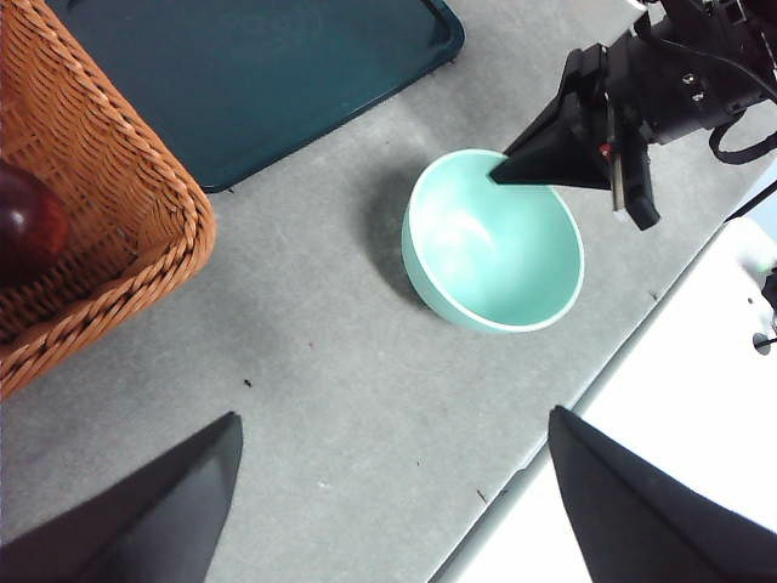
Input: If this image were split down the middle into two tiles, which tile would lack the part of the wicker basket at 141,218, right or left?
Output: Right.
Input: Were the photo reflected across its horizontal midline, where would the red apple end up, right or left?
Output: Left.
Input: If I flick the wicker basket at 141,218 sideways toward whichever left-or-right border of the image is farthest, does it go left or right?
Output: Right.
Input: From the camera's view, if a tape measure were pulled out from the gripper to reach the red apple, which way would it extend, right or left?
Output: Left.
